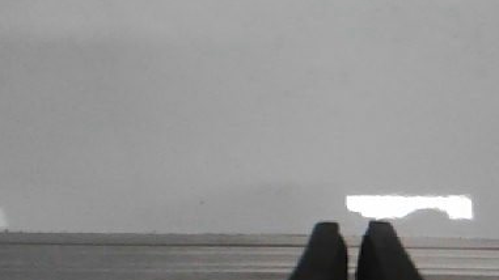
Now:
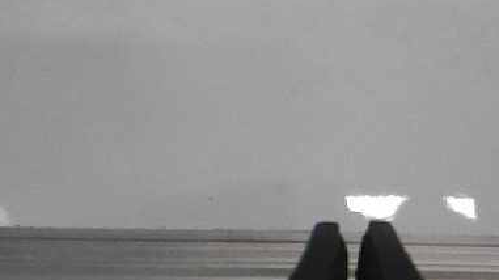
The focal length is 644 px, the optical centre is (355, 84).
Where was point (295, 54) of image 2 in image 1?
[288, 56]
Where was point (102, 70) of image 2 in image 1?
[93, 72]
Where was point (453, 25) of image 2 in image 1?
[447, 26]
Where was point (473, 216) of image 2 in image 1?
[470, 218]
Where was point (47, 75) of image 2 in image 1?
[37, 78]
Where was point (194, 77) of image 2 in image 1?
[186, 80]
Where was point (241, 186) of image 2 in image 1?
[234, 190]
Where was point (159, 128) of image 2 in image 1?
[150, 132]
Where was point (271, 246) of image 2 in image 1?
[264, 250]
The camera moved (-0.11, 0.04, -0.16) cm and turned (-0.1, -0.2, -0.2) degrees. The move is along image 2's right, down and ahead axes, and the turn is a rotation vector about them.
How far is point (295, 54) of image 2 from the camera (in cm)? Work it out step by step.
Match in image 1: (288, 56)
Lens distortion: small
Corrected for the turn = (288, 56) rotated by (0.1, 0.2, 0.2) degrees = (290, 55)
Shift in x = 290 - 295 = -5 px, too small to triangulate
Estimated depth ~ 17.7 cm
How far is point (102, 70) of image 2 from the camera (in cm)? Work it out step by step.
Match in image 1: (93, 72)
Lens distortion: small
Corrected for the turn = (93, 72) rotated by (0.1, 0.2, 0.2) degrees = (96, 70)
Shift in x = 96 - 102 = -6 px, too small to triangulate
Estimated depth ~ 17.2 cm
